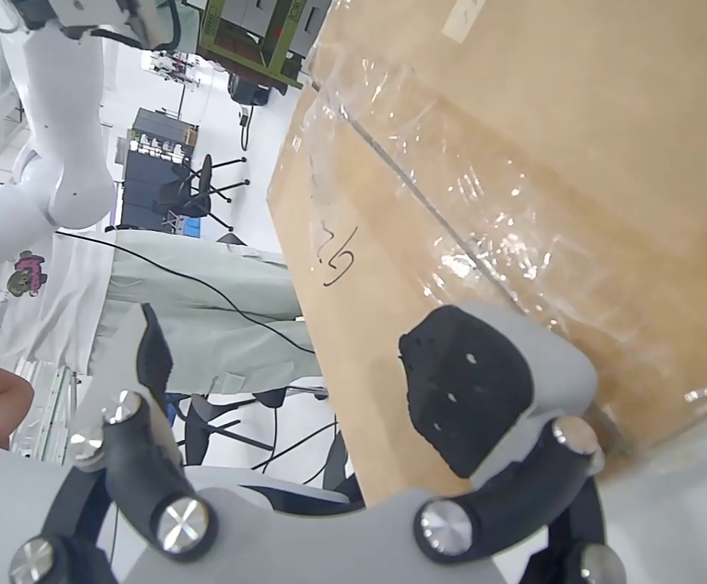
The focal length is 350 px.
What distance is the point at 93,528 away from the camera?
6.3cm

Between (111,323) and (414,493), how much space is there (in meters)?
0.74

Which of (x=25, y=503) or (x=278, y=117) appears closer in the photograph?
(x=25, y=503)

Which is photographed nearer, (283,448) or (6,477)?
(6,477)

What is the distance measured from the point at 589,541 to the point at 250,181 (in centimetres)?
318.8

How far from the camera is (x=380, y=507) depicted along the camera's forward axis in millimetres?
62

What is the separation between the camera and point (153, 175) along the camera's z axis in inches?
129.50

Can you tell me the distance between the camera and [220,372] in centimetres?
74.5

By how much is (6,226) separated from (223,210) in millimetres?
3256

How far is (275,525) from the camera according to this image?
2.30 inches

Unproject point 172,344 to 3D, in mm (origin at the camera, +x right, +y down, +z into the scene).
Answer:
(-374, 107, 683)

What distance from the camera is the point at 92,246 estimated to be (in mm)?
626

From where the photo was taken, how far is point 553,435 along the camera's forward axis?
73mm

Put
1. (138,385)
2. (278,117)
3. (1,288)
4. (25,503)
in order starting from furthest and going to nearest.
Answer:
(278,117) → (1,288) → (25,503) → (138,385)

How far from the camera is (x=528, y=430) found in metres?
0.07

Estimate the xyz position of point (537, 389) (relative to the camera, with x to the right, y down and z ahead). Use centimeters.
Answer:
(3.9, 2.1, 7.6)

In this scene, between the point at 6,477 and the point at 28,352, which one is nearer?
the point at 6,477

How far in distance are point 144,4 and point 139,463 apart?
0.24 metres

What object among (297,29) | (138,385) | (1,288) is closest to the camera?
(138,385)

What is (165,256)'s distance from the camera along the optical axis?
0.70 meters

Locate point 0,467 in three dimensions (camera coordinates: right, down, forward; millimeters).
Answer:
(-347, 174, 297)

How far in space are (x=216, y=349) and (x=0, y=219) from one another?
438 millimetres

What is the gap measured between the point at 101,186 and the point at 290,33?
4.589ft
